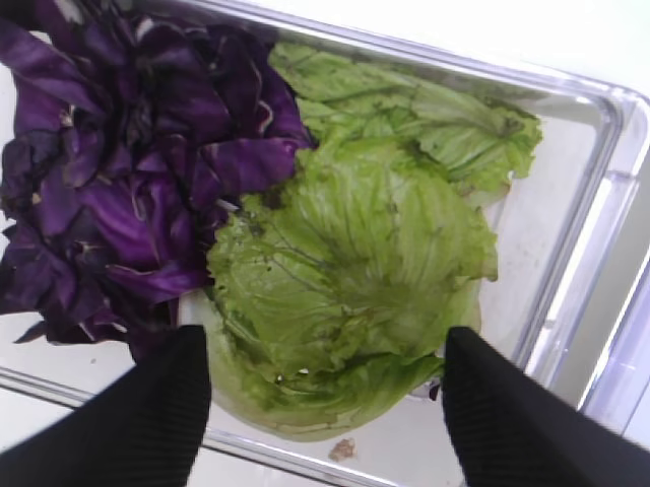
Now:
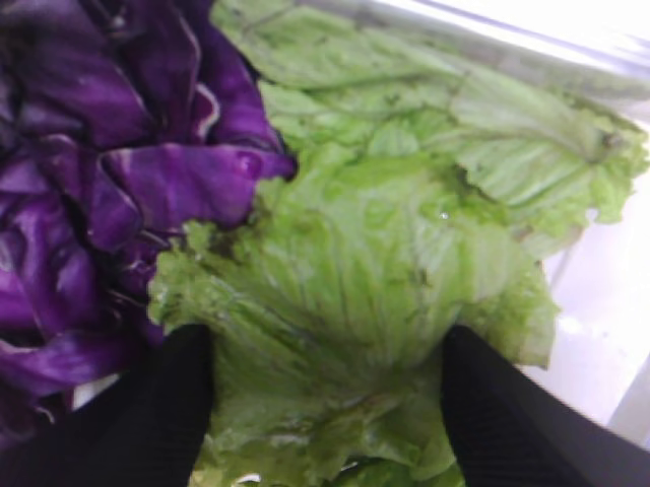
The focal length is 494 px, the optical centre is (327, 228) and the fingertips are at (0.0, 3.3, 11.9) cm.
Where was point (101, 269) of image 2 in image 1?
[195, 224]
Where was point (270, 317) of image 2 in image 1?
[301, 256]
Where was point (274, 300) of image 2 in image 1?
[305, 233]
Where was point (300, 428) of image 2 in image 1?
[325, 334]
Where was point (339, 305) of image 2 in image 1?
[345, 227]
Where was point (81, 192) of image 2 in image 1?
[185, 173]
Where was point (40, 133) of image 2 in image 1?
[166, 133]
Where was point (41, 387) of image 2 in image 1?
[158, 295]
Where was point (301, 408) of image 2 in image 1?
[328, 312]
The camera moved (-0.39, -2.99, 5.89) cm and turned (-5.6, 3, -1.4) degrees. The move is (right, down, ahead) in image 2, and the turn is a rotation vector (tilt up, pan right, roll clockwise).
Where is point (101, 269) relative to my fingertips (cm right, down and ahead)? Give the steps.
In image 1: (195, 224)
Lens distortion: small
With the camera's turn undone = (195, 224) rotated by (5.6, -3, 1.4) degrees = (167, 171)
Parallax in y = 171 - 269 = -98 px
Pixels from centre = 171 - 228 = -57 px
Depth = (focal length * move down - pixels from centre * move ahead) / parallax = (494 * (-2.99) - (-57) * 5.89) / (-98) = (-1477.06 - (-335.73)) / (-98) = -1141.33 / (-98) = 11.6 cm
Right of the camera = (x - centre x) * depth / focal length = (101 - 327) * 11.6 / 494 = -5.3 cm
Down from the camera = (y - centre y) * depth / focal length = (269 - 228) * 11.6 / 494 = 1.0 cm
Offset = (right, down, depth) - fingertips = (-5.3, 1.0, 11.6) - (0.0, 3.3, 11.9) = (-5.3, -2.3, -0.3) cm
Would closing now pinch that exact spot? no
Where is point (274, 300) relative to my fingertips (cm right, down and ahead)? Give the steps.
In image 1: (305, 233)
Lens distortion: small
With the camera's turn undone = (305, 233) rotated by (5.6, -3, 1.4) degrees = (279, 184)
Parallax in y = 184 - 300 = -116 px
Pixels from centre = 184 - 228 = -44 px
Depth = (focal length * move down - pixels from centre * move ahead) / parallax = (494 * (-2.99) - (-44) * 5.89) / (-116) = (-1477.06 - (-259.16)) / (-116) = -1217.9 / (-116) = 10.5 cm
Right of the camera = (x - centre x) * depth / focal length = (274 - 327) * 10.5 / 494 = -1.1 cm
Down from the camera = (y - centre y) * depth / focal length = (300 - 228) * 10.5 / 494 = 1.5 cm
Offset = (right, down, depth) - fingertips = (-1.1, 1.5, 10.5) - (0.0, 3.3, 11.9) = (-1.1, -1.8, -1.4) cm
Would closing now pinch that exact spot? no
